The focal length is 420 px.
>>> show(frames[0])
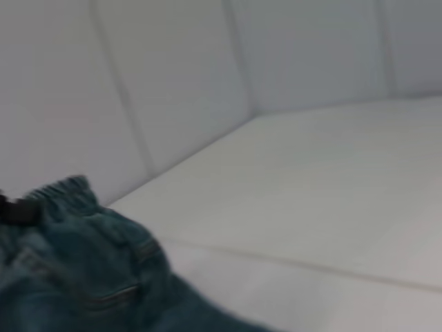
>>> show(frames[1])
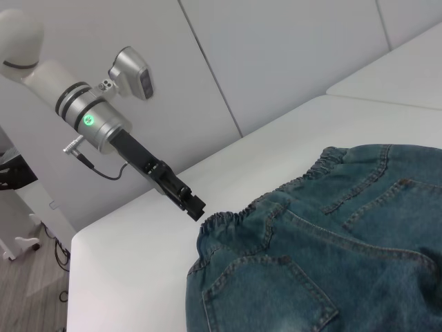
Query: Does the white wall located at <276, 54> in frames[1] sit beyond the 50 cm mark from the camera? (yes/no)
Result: yes
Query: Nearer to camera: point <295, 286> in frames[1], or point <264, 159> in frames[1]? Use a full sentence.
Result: Looking at point <295, 286> in frames[1] and point <264, 159> in frames[1], the camera sits closer to point <295, 286> in frames[1].
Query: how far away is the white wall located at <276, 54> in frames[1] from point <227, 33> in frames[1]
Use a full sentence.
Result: Between point <227, 33> in frames[1] and the white wall located at <276, 54> in frames[1], the distance is 11.4 cm.
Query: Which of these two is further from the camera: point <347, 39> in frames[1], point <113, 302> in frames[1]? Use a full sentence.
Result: Seen from the camera, of point <347, 39> in frames[1] and point <113, 302> in frames[1] the further one is point <347, 39> in frames[1].
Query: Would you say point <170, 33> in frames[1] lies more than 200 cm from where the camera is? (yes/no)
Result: no
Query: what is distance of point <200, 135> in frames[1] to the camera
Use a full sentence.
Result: From the lens, point <200, 135> in frames[1] is about 86.9 cm away.
